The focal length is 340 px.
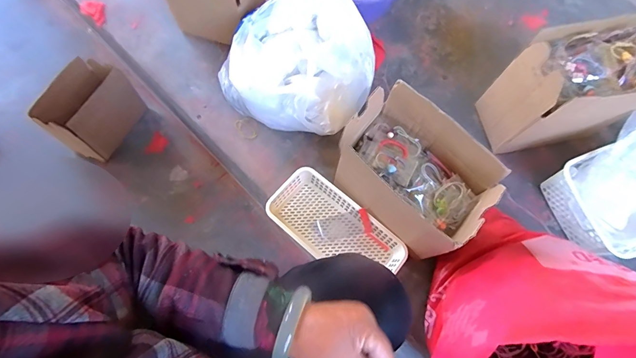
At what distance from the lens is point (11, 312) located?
0.176 meters

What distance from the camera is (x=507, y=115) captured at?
2.311 feet

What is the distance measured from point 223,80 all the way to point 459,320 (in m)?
0.648

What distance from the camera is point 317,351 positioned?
0.950ft

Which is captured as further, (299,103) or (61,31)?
(61,31)

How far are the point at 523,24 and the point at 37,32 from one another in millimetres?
1458

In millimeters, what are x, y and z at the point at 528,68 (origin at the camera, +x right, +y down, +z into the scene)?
(381, -200, 635)

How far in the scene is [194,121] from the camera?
775 millimetres

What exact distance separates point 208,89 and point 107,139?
33.6 centimetres

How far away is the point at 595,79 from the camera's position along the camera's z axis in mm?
596

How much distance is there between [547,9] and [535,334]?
0.916 meters

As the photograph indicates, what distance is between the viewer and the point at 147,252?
0.334 metres

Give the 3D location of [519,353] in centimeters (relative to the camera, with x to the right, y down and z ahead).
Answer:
(32.3, 28.1, 56.4)

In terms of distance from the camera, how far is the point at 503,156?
0.777 m

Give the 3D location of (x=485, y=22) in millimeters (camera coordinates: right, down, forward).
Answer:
(423, -396, 885)

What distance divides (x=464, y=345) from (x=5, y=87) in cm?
139.2

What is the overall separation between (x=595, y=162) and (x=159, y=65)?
0.966 m

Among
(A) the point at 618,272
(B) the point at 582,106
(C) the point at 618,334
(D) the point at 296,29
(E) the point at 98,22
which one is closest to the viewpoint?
(C) the point at 618,334

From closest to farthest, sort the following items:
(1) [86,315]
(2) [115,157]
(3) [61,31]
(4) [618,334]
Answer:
1. (1) [86,315]
2. (4) [618,334]
3. (2) [115,157]
4. (3) [61,31]

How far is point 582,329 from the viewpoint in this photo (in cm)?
38.6

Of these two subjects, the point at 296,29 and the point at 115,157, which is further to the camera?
the point at 115,157

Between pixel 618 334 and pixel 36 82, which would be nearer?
pixel 618 334

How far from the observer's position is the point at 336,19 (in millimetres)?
688
